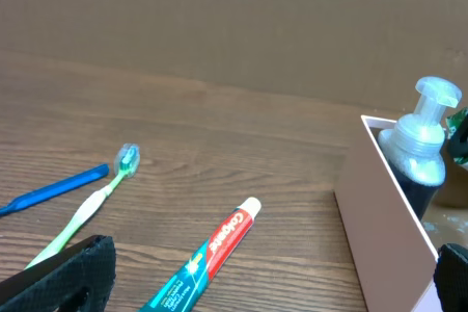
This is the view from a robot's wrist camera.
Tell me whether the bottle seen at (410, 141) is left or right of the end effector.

Right

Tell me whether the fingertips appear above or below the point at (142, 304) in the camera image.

Above

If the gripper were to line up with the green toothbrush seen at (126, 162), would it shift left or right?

Left

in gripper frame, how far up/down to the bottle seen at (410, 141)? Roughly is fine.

5 centimeters down

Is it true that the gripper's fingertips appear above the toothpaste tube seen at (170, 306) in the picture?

Yes

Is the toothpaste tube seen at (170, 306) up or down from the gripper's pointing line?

Down

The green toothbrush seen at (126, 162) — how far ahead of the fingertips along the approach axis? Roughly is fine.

Approx. 23 centimeters

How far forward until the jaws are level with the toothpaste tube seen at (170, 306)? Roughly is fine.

Approx. 9 centimeters

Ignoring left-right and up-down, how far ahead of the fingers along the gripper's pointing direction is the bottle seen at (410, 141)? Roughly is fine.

Approx. 18 centimeters

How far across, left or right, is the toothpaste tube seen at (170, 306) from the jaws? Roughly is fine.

7 centimeters left

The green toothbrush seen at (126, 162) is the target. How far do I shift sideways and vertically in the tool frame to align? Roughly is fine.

15 centimeters left, 11 centimeters down

